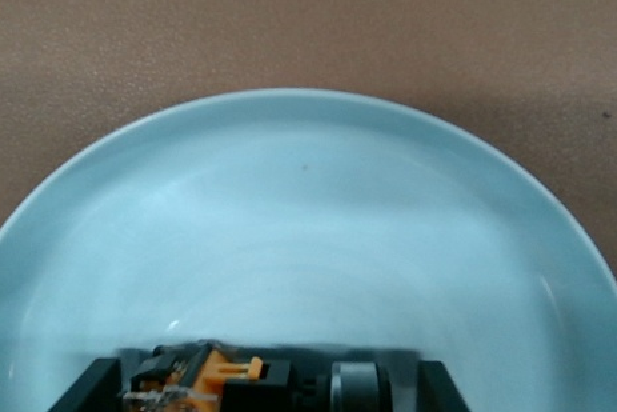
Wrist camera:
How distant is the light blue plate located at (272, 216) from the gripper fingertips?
6 centimetres.
